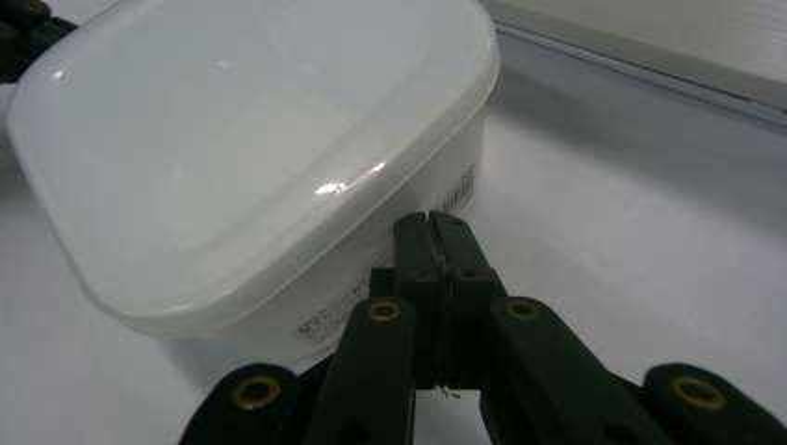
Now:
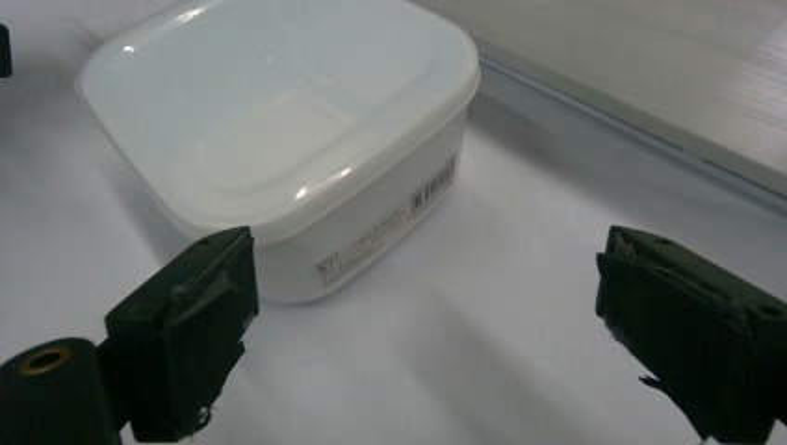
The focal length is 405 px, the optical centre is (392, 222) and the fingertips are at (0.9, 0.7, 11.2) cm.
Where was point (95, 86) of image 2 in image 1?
[25, 125]
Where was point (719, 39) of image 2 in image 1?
out of view
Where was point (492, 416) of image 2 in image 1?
out of view
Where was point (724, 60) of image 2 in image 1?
out of view
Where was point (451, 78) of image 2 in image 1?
[465, 61]
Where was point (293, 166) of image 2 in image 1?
[271, 194]
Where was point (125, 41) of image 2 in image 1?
[54, 64]
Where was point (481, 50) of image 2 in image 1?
[497, 18]
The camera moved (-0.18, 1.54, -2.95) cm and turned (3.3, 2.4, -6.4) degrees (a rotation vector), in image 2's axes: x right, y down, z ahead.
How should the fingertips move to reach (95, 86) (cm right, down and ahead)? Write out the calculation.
Match in image 1: (25, 125)
Lens distortion: small
Without the rotation = (25, 125) rotated by (-3.3, -2.4, 6.4) degrees = (11, 104)
Disparity in x = 11 − 95 = -84 px
Pixels from centre = 11 − 392 = -381 px
Depth = (focal length × move right − pixels from centre × move ahead) ÷ disparity = (405 × (-0.18) − (-381) × (-2.95)) ÷ (-84) = (-72.9 − 1123.95) ÷ (-84) = -1196.85 ÷ (-84) = 14.2 cm
Right of the camera = (x − centre x) × depth ÷ focal length = (95 − 392) × 14.2 ÷ 405 = -10.4 cm
Down from the camera = (y − centre y) × depth ÷ focal length = (86 − 222) × 14.2 ÷ 405 = -4.8 cm
From the fingertips = (right, down, depth) − fingertips = (-10.4, -4.8, 14.2) − (0.9, 0.7, 11.2) = (-11.3, -5.5, 3.0) cm
Between the fingers? no
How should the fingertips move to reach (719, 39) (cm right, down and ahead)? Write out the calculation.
Match in image 1: out of view, so can't triangulate
Depth ≈ 20.3 cm
Right of the camera = (x − centre x) × depth ÷ focal length = (719 − 392) × 20.3 ÷ 405 = 16.4 cm
Down from the camera = (y − centre y) × depth ÷ focal length = (39 − 222) × 20.3 ÷ 405 = -9.2 cm
From the fingertips = (right, down, depth) − fingertips = (16.4, -9.2, 20.3) − (0.9, 0.7, 11.2) = (15.5, -9.9, 9.1) cm
Between the fingers? no
